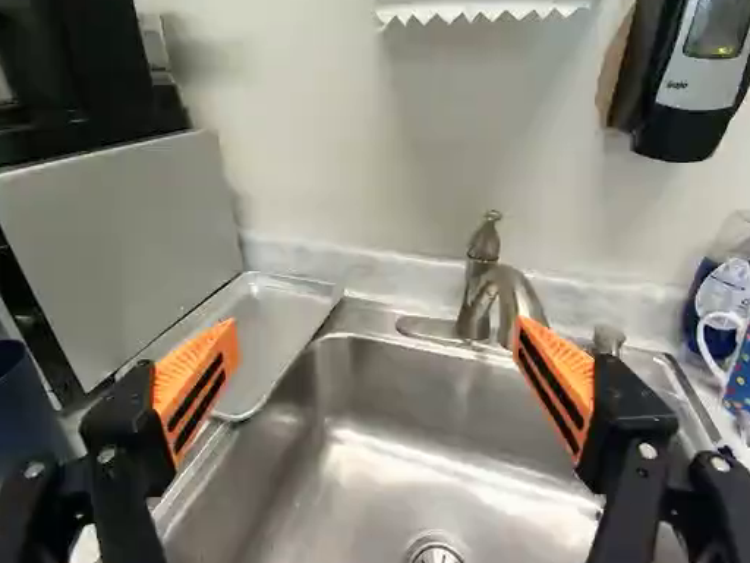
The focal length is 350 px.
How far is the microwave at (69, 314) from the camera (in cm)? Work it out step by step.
Real span ≈ 30.3 cm
Edges: (53, 161), (78, 398)
Span in the image = √((78 − 53)² + (398 − 161)²) = 238 px
Depth = focal length × real span / span in the image = 350 × 30.3 / 238 = 44.6 cm
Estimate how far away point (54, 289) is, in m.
0.407
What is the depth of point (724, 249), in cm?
48.9
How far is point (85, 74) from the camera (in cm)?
43.4
